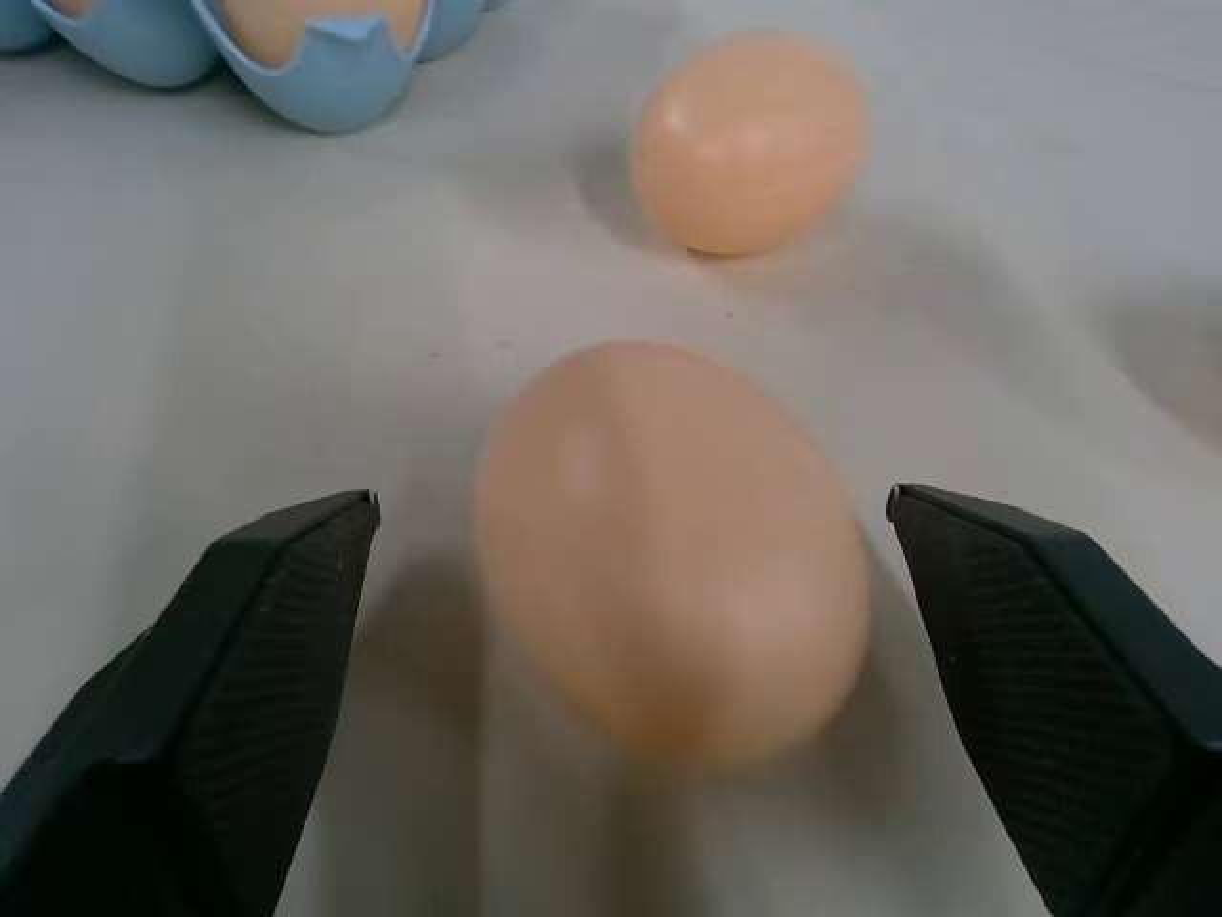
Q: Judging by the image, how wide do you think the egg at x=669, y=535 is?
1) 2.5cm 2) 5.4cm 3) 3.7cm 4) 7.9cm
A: 2
